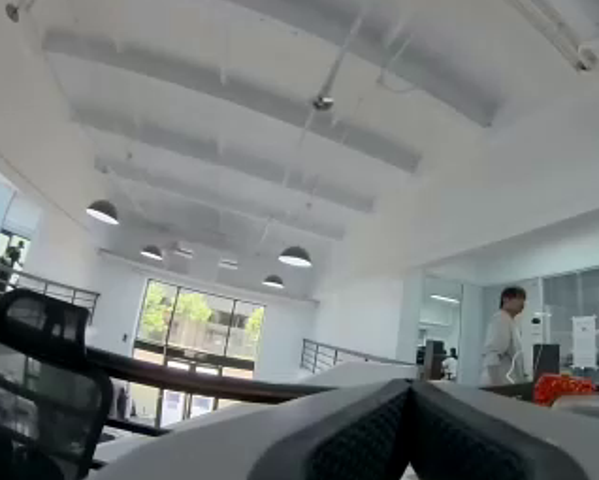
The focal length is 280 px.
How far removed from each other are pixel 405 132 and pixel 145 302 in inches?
251.46

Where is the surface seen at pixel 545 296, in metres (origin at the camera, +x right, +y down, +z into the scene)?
(3.351, 0.827, 2.909)

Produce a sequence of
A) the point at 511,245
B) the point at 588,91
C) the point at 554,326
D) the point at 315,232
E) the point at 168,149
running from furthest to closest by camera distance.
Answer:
the point at 315,232, the point at 168,149, the point at 554,326, the point at 511,245, the point at 588,91

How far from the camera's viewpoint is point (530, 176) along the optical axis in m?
1.799

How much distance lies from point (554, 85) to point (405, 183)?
2.498 m

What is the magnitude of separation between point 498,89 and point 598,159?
4.375 feet

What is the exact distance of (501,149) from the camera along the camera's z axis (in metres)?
2.198

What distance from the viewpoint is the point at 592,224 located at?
1400 millimetres

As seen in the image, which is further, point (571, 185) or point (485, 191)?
point (485, 191)

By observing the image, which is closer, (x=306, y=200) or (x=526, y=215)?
(x=526, y=215)

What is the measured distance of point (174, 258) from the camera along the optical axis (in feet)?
22.114

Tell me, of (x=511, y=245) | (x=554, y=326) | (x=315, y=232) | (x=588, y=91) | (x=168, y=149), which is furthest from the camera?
(x=315, y=232)

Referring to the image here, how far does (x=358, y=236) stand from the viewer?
5.250 metres

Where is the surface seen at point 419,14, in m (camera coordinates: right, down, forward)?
(0.804, -1.859, 1.809)

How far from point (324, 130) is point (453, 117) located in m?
1.626

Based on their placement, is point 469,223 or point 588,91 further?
point 469,223

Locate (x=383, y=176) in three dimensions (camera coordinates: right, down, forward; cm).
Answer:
(124.1, -100.4, 419.6)

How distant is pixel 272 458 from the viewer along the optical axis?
60 mm

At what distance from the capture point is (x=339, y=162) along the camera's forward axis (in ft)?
13.815

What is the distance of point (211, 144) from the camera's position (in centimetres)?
466.1

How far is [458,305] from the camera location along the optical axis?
413.0cm

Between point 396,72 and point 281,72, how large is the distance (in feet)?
4.460

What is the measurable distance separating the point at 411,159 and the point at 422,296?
6.702 ft
